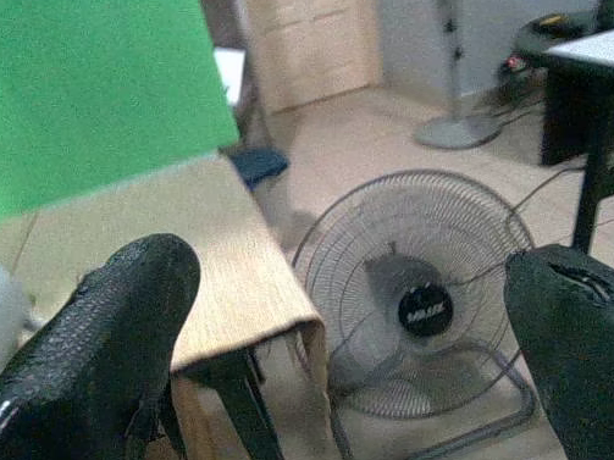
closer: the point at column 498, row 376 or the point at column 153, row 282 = point at column 153, row 282
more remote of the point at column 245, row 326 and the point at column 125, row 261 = point at column 245, row 326
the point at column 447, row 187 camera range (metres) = 0.823
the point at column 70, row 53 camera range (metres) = 0.510
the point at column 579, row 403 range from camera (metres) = 0.076
